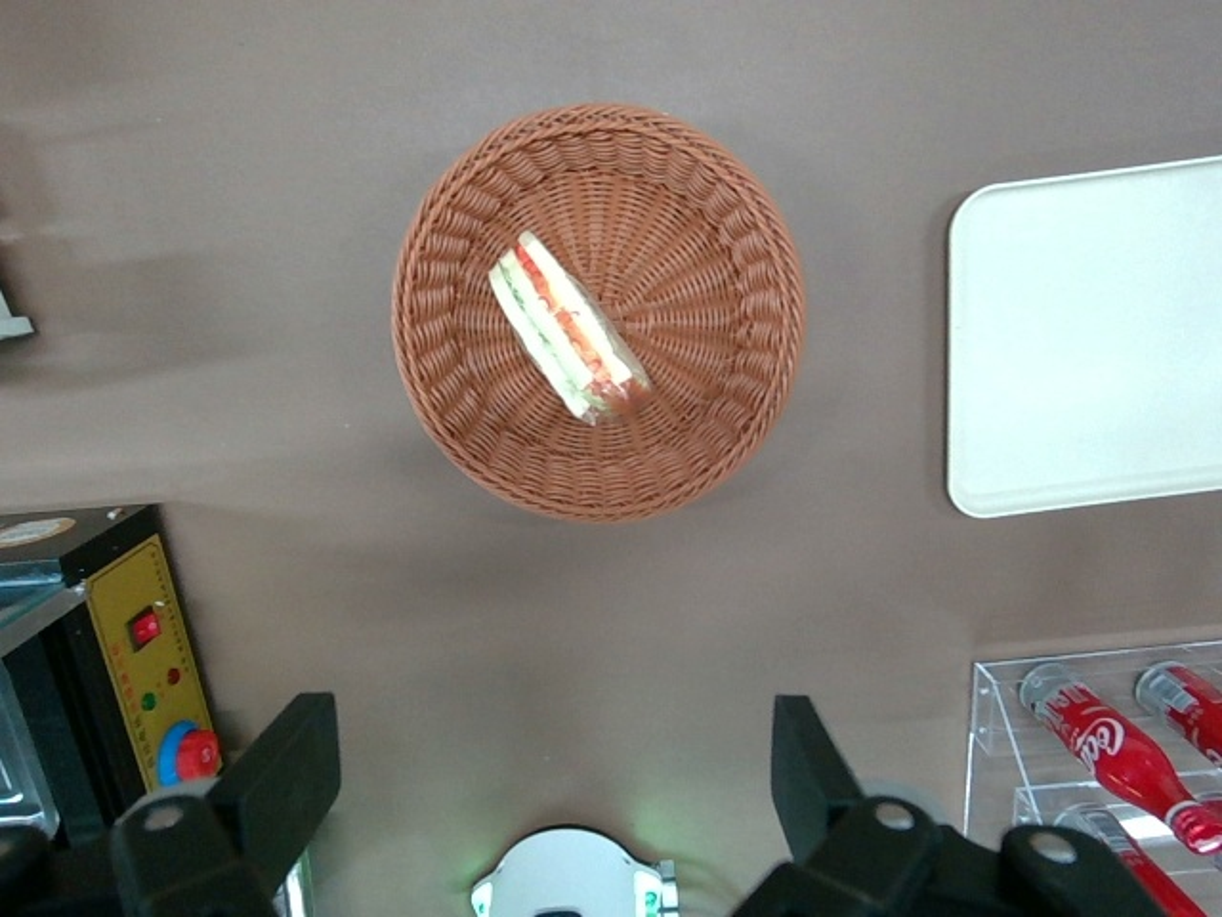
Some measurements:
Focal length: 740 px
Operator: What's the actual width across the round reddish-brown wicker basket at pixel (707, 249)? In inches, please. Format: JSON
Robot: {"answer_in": 11.5}
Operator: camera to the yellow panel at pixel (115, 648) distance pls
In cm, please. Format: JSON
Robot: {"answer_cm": 55.3}
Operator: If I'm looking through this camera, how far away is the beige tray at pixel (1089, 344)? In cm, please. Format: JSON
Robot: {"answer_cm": 59.0}
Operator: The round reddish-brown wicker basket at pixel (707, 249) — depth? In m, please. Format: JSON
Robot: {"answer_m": 0.553}
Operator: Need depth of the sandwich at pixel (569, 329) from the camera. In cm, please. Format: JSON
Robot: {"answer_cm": 48.4}
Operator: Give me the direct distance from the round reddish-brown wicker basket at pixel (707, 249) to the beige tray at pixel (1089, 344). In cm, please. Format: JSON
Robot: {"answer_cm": 32.0}
